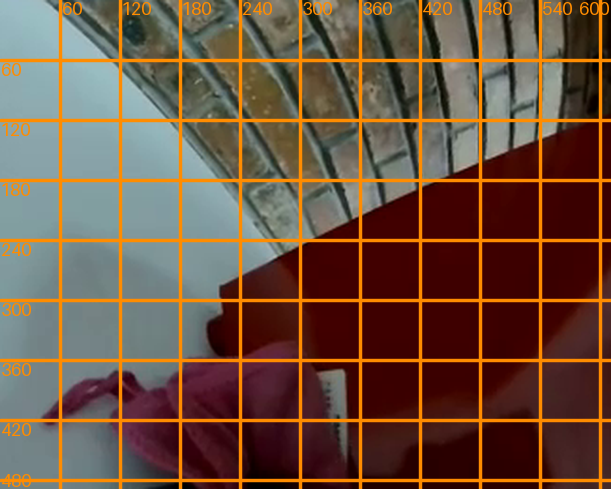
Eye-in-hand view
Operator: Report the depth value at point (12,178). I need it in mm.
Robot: Approximately 83 millimetres
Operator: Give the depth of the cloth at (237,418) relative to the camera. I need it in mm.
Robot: Approximately 91 millimetres
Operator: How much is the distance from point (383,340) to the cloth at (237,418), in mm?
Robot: Approximately 71 millimetres
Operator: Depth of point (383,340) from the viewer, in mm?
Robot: Approximately 120 millimetres
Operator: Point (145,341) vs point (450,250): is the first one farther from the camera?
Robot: No
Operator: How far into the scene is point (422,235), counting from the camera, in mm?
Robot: Approximately 148 millimetres
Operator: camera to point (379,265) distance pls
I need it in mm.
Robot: Approximately 146 millimetres
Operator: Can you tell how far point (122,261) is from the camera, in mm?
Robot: Approximately 127 millimetres
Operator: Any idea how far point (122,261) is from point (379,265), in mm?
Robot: Approximately 131 millimetres
